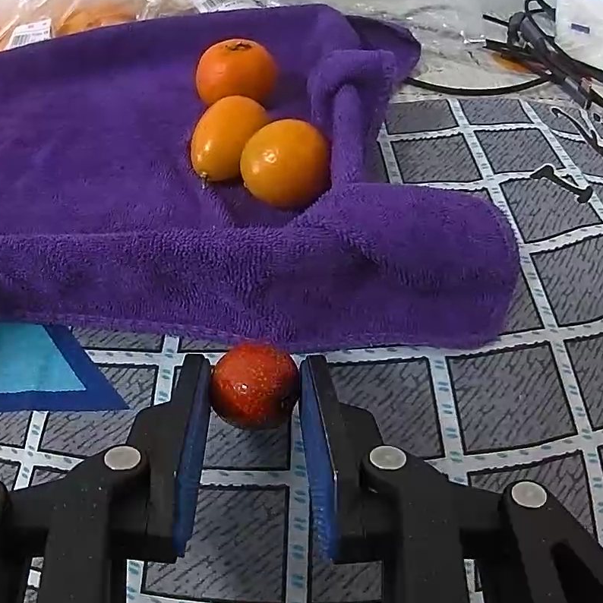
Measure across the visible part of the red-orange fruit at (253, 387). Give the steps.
Physical span ≈ 2.1 cm
Endpoints: (249, 429), (259, 345)
Apparent span = √((259 − 249)² + (429 − 345)²) = 85 px
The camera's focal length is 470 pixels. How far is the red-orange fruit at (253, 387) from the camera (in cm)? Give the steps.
Distance from the camera = focal length × physical span ÷ apparent span = 470 × 2.1 ÷ 85 = 11.6 cm
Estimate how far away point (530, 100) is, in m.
0.22
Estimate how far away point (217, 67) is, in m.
0.22
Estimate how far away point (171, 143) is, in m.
0.23
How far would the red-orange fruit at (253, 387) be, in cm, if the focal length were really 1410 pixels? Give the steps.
Distance from the camera = focal length × physical span ÷ apparent span = 1410 × 2.1 ÷ 85 = 34.8 cm
